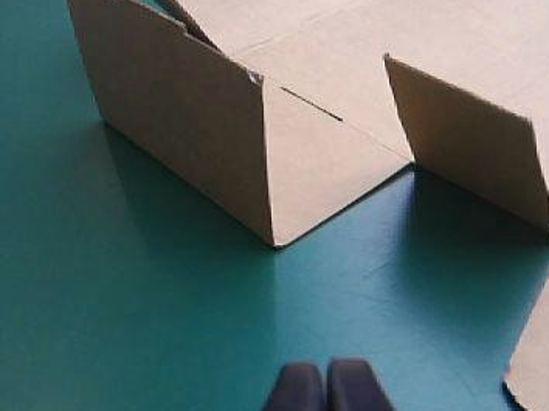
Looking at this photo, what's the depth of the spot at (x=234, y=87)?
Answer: 12.8 in
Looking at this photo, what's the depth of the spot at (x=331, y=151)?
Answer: 16.9 in
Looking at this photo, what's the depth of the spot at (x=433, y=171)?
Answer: 15.8 in
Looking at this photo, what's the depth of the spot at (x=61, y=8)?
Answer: 23.6 in
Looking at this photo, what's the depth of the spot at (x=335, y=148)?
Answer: 17.0 in
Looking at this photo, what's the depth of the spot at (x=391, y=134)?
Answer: 17.3 in
